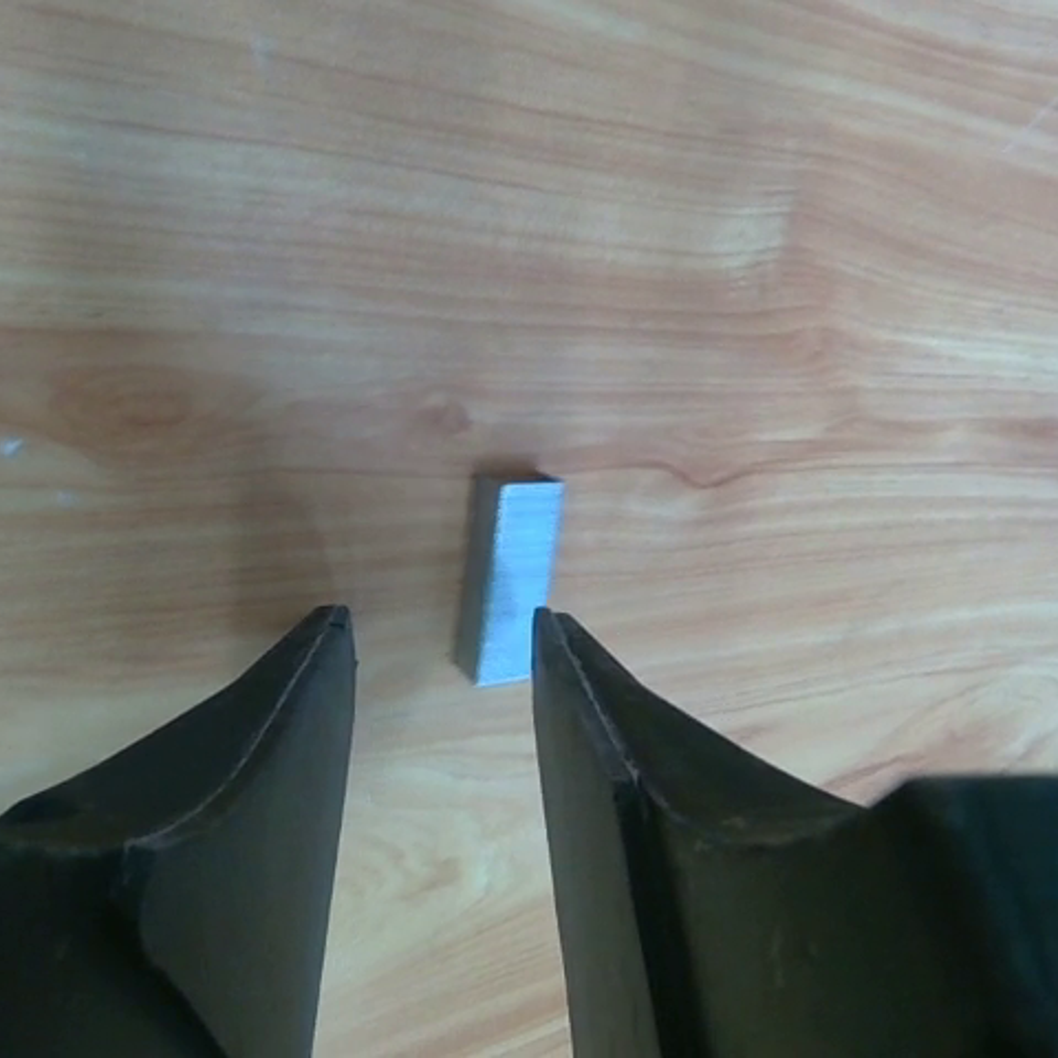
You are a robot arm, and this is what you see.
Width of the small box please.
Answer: 0.015 m
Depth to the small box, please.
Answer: 0.156 m
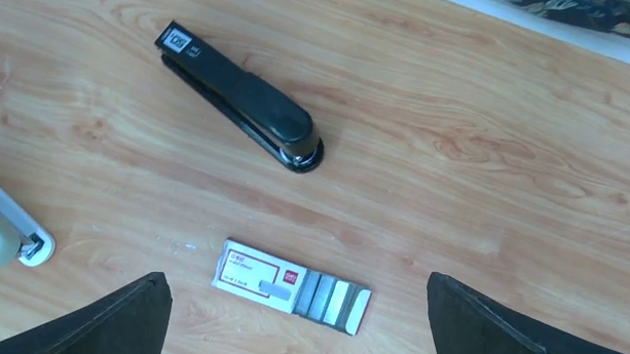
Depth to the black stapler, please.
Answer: 0.297 m
